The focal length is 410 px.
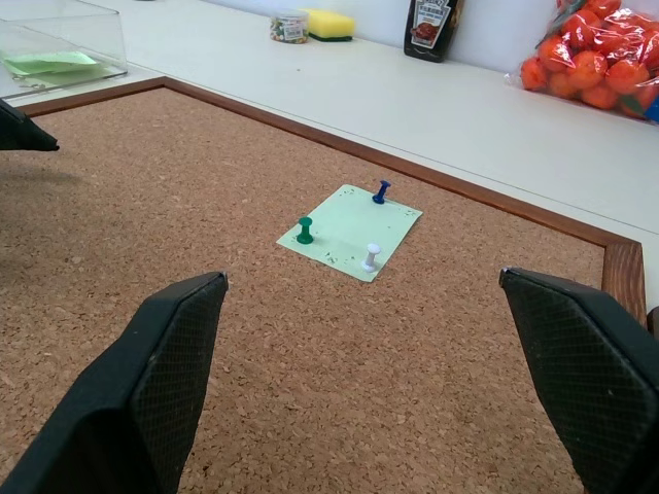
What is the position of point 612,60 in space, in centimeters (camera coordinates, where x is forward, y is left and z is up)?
(47.0, -33.6, 22.0)

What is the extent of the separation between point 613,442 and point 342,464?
0.241 ft

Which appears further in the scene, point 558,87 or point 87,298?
point 558,87

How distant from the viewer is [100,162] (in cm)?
23.9

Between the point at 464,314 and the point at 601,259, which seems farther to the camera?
the point at 601,259

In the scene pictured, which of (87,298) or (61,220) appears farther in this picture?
(61,220)

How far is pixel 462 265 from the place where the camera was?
0.200 meters

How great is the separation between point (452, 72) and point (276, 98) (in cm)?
31.1

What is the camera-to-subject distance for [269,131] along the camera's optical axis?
0.999ft

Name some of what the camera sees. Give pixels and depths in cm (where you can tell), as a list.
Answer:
- blue pin (381,191): 23.6 cm
- green note (346,231): 21.1 cm
- green pin (304,231): 19.5 cm
- clear box (61,46)
- corkboard (206,206): 21.4 cm
- white pin (371,258): 18.9 cm

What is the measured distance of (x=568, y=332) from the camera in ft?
0.243

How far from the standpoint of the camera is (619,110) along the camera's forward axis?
0.493 meters

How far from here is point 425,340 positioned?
0.157 m

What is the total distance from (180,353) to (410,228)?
16.7 cm

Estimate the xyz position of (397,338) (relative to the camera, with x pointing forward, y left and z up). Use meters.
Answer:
(0.157, -0.028, -0.035)

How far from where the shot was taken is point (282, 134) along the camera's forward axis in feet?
0.997

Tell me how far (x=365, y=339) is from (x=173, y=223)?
110 mm

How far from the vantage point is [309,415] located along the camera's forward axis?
12.7 cm
